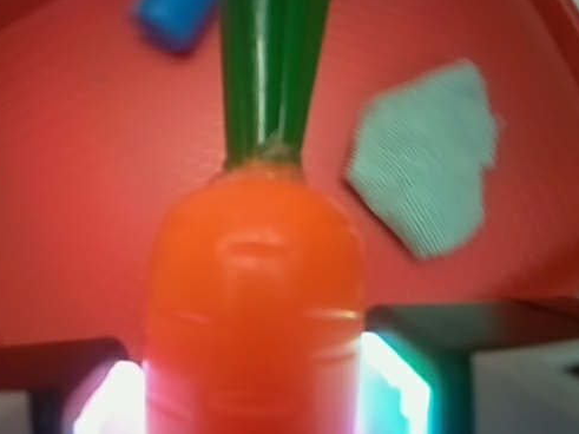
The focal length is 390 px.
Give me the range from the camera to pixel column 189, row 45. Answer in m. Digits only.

0.208

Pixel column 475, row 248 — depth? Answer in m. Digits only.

0.226

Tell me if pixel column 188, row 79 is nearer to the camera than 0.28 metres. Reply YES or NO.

YES

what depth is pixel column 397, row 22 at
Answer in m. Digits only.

0.227

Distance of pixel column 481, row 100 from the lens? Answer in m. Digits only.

0.224

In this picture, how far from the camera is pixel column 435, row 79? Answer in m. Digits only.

0.217

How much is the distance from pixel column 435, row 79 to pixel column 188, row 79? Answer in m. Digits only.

0.135

